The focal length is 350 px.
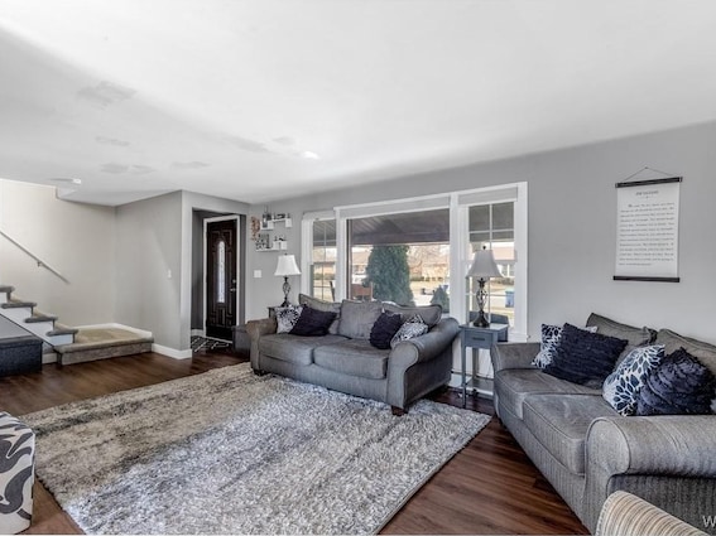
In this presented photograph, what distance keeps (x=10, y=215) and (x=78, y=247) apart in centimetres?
91

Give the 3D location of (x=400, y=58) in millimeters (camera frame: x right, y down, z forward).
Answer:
(221, -1058, 1782)

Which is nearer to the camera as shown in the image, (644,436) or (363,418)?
(644,436)

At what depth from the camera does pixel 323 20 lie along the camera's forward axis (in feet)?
5.00

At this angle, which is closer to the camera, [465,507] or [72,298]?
[465,507]

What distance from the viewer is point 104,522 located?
176cm

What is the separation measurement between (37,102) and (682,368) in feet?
13.3

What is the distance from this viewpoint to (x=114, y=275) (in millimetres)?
6446

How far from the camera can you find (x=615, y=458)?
55.7 inches

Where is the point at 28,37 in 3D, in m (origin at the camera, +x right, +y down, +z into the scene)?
(-1.51, -1.06, 1.70)

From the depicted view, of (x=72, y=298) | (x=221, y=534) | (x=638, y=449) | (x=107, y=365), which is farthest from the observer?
(x=72, y=298)

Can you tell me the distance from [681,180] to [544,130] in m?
1.07

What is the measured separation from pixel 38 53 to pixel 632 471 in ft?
10.9

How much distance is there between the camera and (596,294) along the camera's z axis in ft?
9.62

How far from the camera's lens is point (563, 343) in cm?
254

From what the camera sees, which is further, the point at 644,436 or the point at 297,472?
the point at 297,472

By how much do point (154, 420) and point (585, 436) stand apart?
3006mm

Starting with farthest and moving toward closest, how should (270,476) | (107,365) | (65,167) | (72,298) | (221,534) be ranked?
(72,298), (107,365), (65,167), (270,476), (221,534)

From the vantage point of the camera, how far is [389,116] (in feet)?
8.14

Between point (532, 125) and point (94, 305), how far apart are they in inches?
278

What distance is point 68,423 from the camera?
2871mm

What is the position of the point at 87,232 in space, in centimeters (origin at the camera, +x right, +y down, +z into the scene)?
(-451, -59, 616)

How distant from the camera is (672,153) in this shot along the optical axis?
8.49ft
